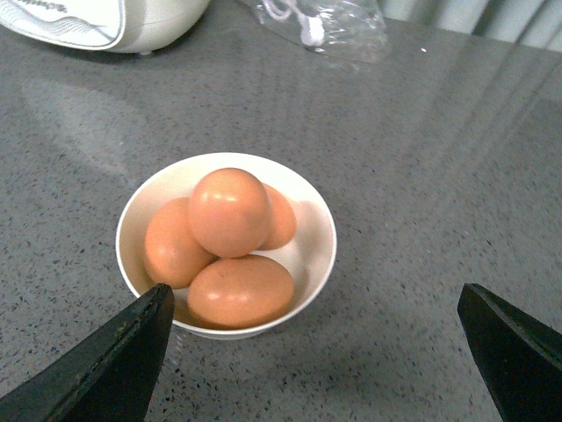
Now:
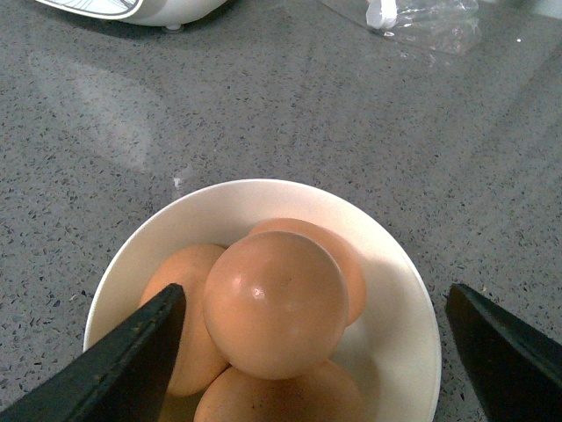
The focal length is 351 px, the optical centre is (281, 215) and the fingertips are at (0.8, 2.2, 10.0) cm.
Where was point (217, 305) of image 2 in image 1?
[195, 213]
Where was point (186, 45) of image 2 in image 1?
[157, 66]
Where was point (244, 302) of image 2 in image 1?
[210, 207]
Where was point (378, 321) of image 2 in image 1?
[305, 241]
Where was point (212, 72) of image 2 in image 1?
[180, 86]
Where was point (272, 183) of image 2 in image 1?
[229, 154]
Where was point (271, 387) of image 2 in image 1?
[232, 265]
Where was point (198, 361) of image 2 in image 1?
[186, 259]
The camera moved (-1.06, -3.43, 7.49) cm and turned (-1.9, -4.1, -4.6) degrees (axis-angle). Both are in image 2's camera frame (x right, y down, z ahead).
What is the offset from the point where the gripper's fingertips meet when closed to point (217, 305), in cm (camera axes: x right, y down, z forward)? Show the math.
Same point in image 1: (195, 213)
Lens distortion: small
With the camera's turn undone = (195, 213) rotated by (1.9, 4.1, 4.6) degrees = (222, 196)
Parallax in y = 196 - 305 = -109 px
Pixels from centre = 196 - 215 = -19 px
Depth = (focal length * move down - pixels from centre * move ahead) / parallax = (351 * (-3.43) - (-19) * 7.49) / (-109) = (-1203.93 - (-142.31)) / (-109) = -1061.62 / (-109) = 9.7 cm
Right of the camera = (x - centre x) * depth / focal length = (217 - 281) * 9.7 / 351 = -1.8 cm
Down from the camera = (y - centre y) * depth / focal length = (305 - 215) * 9.7 / 351 = 2.5 cm
From the fingertips = (right, down, depth) - fingertips = (-1.8, 2.5, 9.7) - (0.8, 2.2, 10.0) = (-2.6, 0.3, -0.3) cm
Between the fingers? maybe
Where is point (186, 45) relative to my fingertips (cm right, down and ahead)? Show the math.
Same point in image 1: (157, 66)
Lens distortion: small, but the point shifts too little to triangulate reliably
Depth by eye: about 29.3 cm
Right of the camera: about -8.0 cm
Down from the camera: about -14.4 cm
From the fingertips = (right, down, depth) - fingertips = (-8.0, -14.4, 29.3) - (0.8, 2.2, 10.0) = (-8.8, -16.6, 19.3) cm
Between the fingers? no
